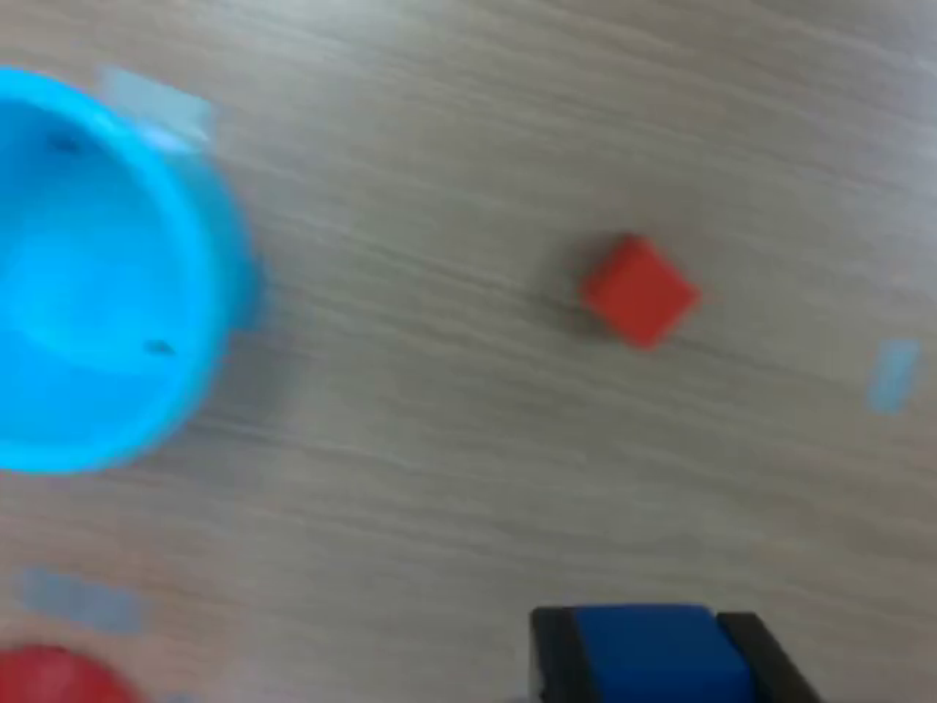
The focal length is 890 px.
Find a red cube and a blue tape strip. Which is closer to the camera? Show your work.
Red cube: pixel (636, 292), depth ≈ 27.2 cm
Blue tape strip: pixel (899, 355), depth ≈ 30.4 cm
Comparison: 27.2 < 30.4
Closer: red cube
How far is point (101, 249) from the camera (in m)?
0.290
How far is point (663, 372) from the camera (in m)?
0.306
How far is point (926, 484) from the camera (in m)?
0.316
